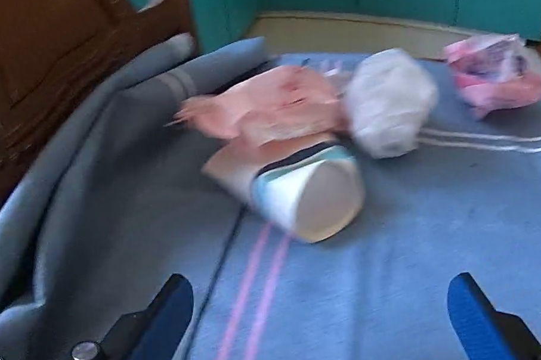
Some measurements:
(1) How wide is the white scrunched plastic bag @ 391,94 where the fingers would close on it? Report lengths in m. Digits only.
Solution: 0.060
